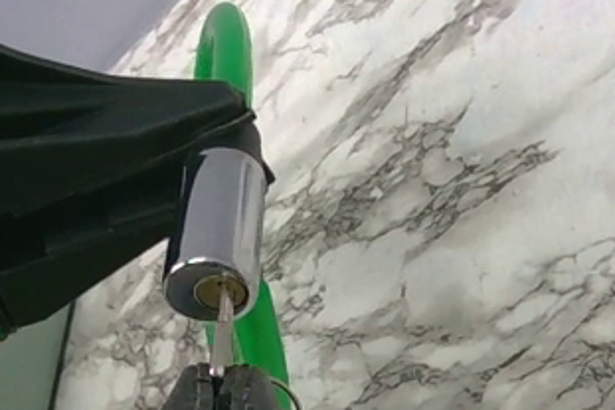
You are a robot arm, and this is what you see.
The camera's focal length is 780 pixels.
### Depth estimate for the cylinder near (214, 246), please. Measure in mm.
It's 168 mm away.

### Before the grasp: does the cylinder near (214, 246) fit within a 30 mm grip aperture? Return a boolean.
true

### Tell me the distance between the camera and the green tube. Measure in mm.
237 mm or so.

